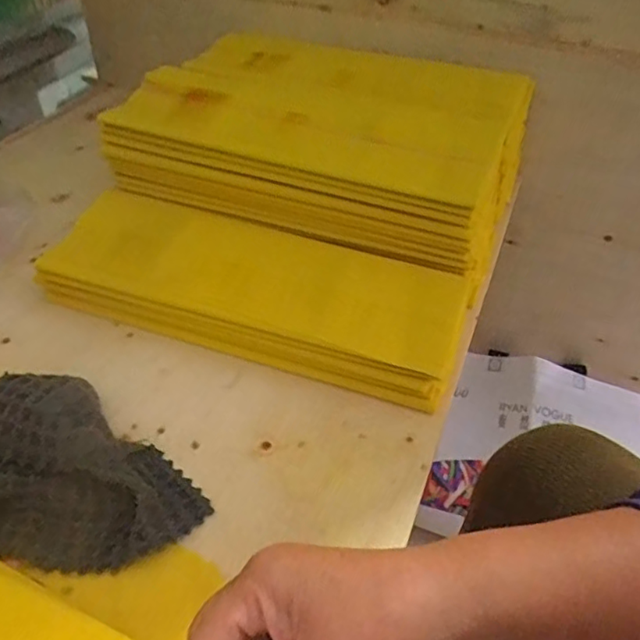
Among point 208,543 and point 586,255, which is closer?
point 208,543

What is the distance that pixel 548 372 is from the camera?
2.773 ft

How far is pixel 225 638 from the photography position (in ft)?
0.766

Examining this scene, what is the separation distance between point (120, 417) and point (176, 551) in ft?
0.393

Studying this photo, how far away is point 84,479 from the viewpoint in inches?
15.45

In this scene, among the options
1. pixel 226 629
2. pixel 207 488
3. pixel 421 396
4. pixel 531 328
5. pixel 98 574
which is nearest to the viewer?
pixel 226 629

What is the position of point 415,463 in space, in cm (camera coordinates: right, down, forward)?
(7.0, 10.4, 42.4)

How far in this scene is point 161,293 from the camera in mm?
491

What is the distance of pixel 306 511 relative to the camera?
0.394 meters

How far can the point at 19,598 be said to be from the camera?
29.4 centimetres

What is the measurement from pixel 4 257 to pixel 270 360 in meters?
0.268

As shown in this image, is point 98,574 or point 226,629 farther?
point 98,574

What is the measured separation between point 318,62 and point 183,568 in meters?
0.557

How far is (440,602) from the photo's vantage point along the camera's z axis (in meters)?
0.232

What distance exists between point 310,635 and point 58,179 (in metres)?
0.642

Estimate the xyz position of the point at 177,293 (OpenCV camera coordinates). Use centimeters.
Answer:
(-12.0, -2.2, 48.9)

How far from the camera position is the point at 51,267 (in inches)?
19.90

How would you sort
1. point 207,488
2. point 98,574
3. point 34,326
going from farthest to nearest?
1. point 34,326
2. point 207,488
3. point 98,574

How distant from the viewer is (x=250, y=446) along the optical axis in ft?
1.415

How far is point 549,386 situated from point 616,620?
2.119 ft

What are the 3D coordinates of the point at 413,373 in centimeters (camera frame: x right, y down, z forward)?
(7.1, 4.1, 44.2)

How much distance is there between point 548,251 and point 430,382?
0.459 meters

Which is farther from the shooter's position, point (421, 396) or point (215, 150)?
point (215, 150)
